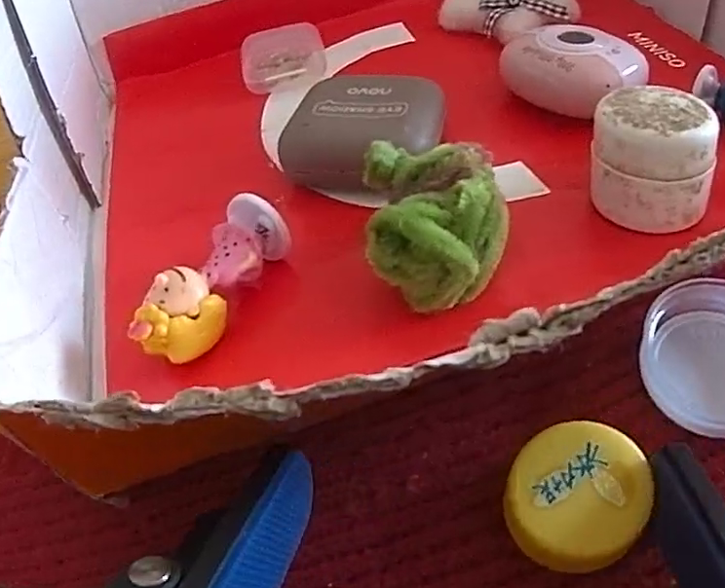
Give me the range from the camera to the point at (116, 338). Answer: Approximately 6.0 in.
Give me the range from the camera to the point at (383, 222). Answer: Approximately 5.0 in.
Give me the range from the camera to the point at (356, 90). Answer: Approximately 7.3 in.
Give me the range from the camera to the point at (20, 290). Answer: Approximately 4.9 in.
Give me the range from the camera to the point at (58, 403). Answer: Approximately 3.7 in.
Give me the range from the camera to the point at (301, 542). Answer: Approximately 4.6 in.
